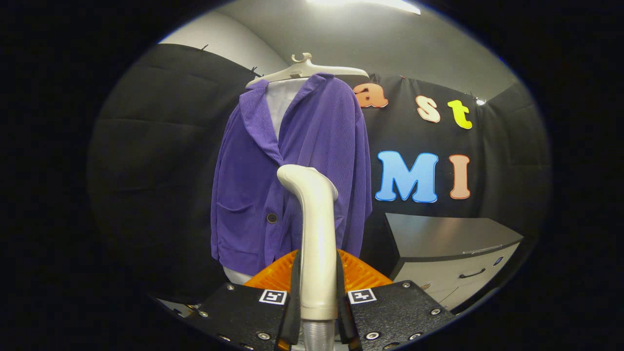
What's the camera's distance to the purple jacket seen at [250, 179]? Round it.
~32 cm.

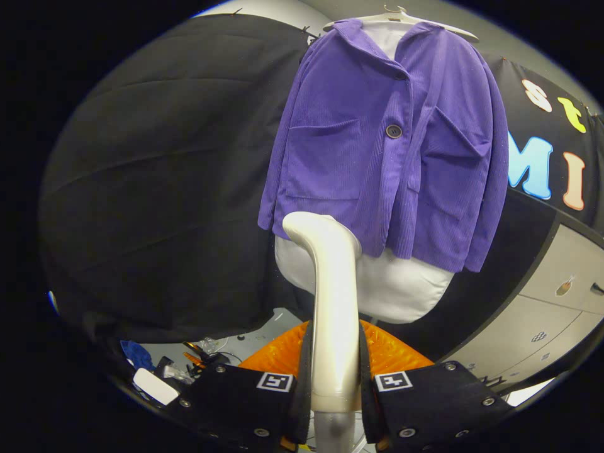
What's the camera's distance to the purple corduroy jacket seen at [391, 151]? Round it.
~22 cm.

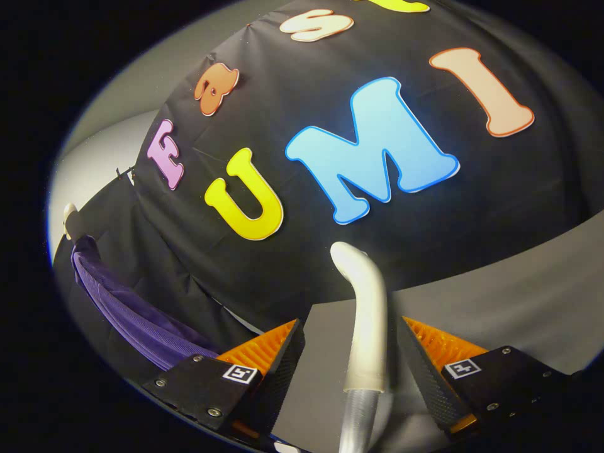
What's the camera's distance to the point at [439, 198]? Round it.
~40 cm.

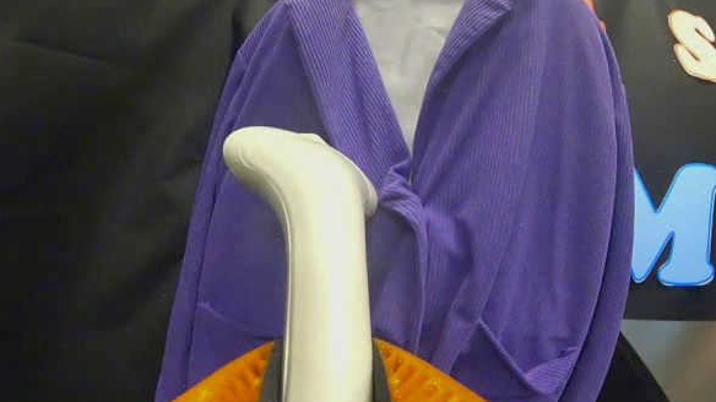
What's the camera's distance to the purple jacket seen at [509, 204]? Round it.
~26 cm.

